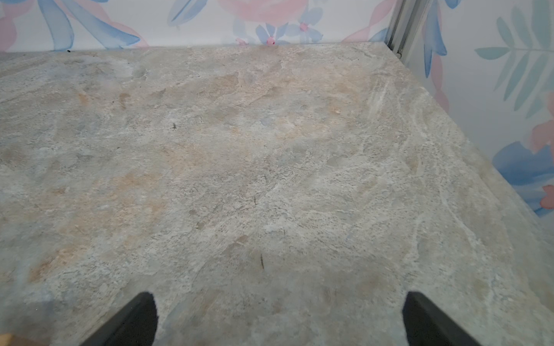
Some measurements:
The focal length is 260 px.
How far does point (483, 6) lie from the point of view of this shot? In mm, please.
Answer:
The depth is 298 mm.
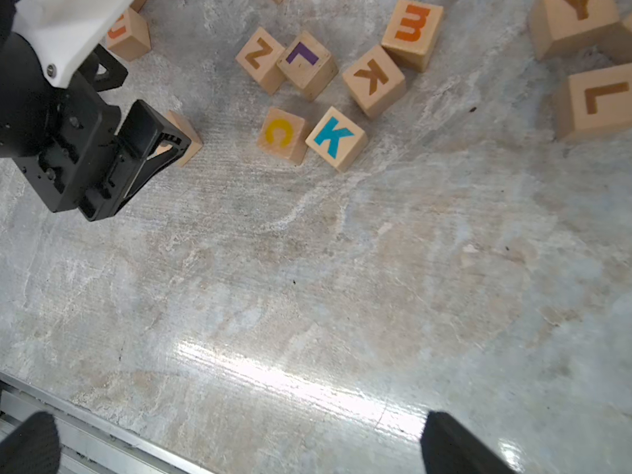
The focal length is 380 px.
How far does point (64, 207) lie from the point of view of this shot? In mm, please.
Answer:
The depth is 186 mm.
